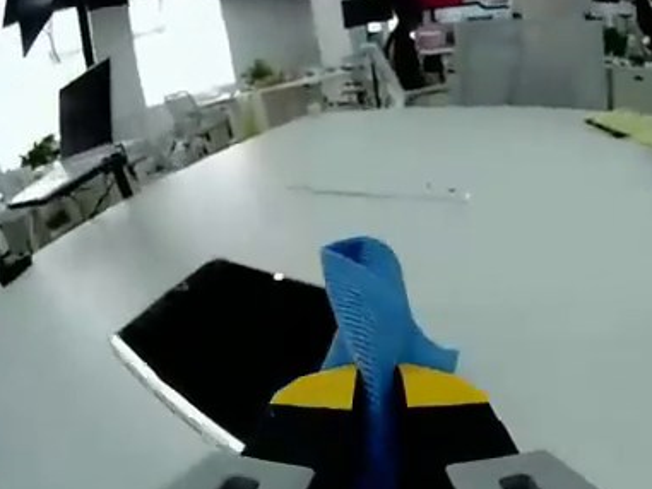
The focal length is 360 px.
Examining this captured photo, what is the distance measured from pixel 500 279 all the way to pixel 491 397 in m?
0.121

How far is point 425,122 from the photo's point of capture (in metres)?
0.820

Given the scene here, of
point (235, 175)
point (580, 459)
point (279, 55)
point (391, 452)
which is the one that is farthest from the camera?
point (279, 55)

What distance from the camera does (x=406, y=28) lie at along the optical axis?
1.885 meters

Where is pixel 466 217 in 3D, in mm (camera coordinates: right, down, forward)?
(157, -28, 383)

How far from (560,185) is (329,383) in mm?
440

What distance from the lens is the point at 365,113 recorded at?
41.43 inches

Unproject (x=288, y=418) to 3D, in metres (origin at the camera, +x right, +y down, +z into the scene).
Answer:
(-0.010, 0.042, 0.080)

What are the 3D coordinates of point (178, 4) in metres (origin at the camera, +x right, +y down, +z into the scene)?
(-2.318, -3.490, 4.219)

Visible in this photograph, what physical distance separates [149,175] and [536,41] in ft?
14.859

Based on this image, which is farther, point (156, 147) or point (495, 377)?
point (156, 147)

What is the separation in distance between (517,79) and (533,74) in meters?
0.049

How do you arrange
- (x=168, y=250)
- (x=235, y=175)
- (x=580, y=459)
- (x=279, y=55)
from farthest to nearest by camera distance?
1. (x=279, y=55)
2. (x=235, y=175)
3. (x=168, y=250)
4. (x=580, y=459)

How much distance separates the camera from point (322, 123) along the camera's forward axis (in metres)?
1.031

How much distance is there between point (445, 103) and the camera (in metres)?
1.971

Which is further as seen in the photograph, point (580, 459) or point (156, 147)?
point (156, 147)

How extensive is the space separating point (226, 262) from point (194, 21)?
5.613m

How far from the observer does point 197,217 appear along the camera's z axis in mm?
561

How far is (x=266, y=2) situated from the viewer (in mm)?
5238

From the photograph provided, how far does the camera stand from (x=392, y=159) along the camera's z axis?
0.609 m

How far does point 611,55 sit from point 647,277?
9.481 feet

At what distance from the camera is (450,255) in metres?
0.330

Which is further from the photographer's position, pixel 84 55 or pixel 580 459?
pixel 84 55
